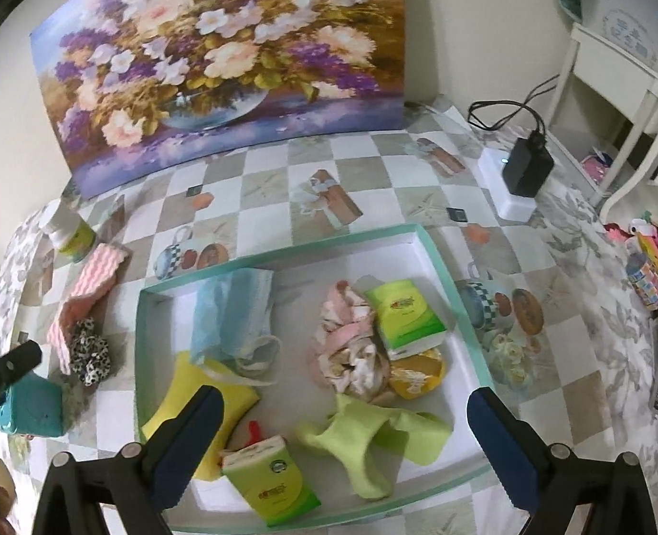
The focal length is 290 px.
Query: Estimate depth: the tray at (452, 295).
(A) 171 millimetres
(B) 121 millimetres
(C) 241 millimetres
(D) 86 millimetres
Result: (C) 241 millimetres
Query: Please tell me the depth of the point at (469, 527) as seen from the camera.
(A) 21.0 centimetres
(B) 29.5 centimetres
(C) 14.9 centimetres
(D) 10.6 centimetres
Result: (C) 14.9 centimetres
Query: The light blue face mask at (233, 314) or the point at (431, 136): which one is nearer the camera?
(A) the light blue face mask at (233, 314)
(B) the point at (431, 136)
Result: (A) the light blue face mask at (233, 314)
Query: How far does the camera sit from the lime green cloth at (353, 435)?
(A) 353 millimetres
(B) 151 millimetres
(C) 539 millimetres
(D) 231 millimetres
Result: (B) 151 millimetres
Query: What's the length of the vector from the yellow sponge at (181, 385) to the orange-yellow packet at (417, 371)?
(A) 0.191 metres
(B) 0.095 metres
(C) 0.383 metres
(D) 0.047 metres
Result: (A) 0.191 metres
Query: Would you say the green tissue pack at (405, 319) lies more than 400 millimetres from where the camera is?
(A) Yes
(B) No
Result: (B) No
